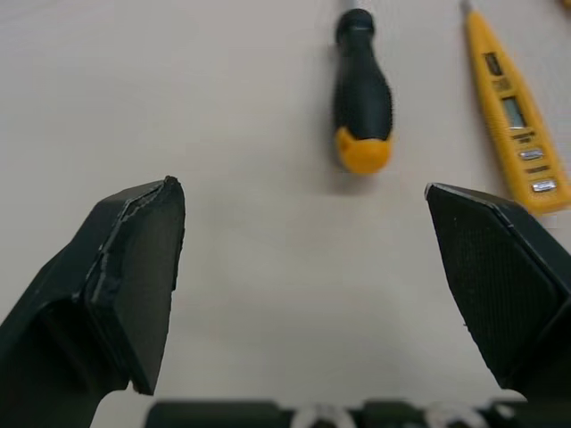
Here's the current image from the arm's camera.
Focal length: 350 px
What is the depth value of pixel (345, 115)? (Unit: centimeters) 15.7 cm.
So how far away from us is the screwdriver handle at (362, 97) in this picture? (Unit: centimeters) 15.7 cm.
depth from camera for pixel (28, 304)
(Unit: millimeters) 53 mm.
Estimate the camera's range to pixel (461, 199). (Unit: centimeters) 8.0 cm.
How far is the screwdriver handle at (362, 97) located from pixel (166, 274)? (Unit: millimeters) 119 mm.
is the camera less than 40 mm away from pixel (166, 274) No.
